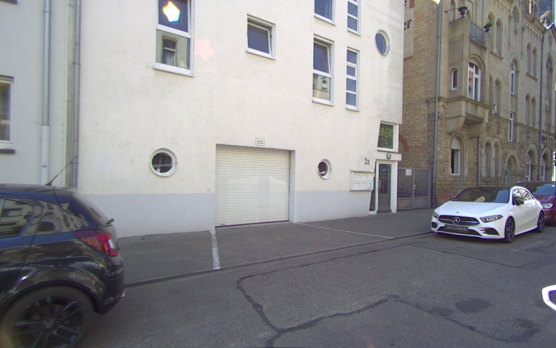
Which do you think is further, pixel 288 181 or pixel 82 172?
pixel 288 181

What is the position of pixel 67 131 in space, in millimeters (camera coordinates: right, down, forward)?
(-4477, -893, 6008)

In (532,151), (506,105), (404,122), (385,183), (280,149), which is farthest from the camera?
(532,151)

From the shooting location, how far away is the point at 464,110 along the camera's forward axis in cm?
1432

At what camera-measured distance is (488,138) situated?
1774cm

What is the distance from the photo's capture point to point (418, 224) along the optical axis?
9.46 meters

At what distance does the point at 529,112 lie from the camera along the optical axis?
877 inches

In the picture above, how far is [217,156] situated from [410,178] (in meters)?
9.68

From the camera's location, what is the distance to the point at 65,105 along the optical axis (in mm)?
6034

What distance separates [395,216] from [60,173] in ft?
34.3

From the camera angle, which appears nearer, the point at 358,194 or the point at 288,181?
the point at 288,181

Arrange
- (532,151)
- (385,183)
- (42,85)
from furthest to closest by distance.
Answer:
(532,151), (385,183), (42,85)

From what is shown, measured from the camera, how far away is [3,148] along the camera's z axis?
546cm

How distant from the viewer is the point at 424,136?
1478 cm

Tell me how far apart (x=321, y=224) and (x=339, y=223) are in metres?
0.60

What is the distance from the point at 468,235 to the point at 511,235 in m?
1.63

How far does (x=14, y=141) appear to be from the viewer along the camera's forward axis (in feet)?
18.2

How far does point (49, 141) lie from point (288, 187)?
20.8ft

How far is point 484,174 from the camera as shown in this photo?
17677 millimetres

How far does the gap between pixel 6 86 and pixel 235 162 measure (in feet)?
16.9

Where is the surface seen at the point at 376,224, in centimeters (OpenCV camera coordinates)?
(310, 152, 922)

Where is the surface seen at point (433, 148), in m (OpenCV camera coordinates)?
(7.65, -1.34, 14.27)

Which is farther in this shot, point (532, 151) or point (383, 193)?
point (532, 151)
